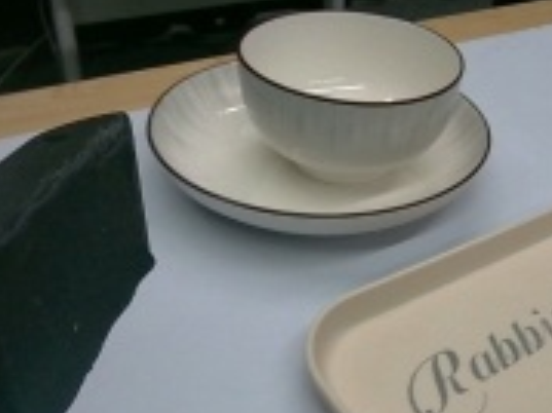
Question: Tell me which of the surface at 174,134 and the surface at 522,63 is more distant from the lens. Use a full sentence.
Answer: Of the surface at 174,134 and the surface at 522,63, the more distant from the viewpoint is the surface at 522,63.

Question: depth from camera for the surface at 35,20
Round it. Use a full sentence.
Answer: The distance from the camera to the surface at 35,20 is 173 cm.

Question: At what distance from the camera does the surface at 220,152 appear? Round it. Use a full sentence.
Answer: The camera sees the surface at 220,152 at a depth of 38 cm.

Question: How far does the camera sit from the surface at 100,106? Round it. Use a full sentence.
Answer: The distance from the camera to the surface at 100,106 is 49 cm.

Question: Compute the depth difference, the surface at 13,124 minus the surface at 16,322. Round it. Use a full sentence.
Answer: The camera's distance to the surface at 13,124 is greater than its distance to the surface at 16,322 by 40 cm.

Question: what is distance between the surface at 35,20 and the surface at 100,106
Round it. Use a full sentence.
Answer: The estimated distance from the surface at 100,106 to the surface at 35,20 is 137 cm.

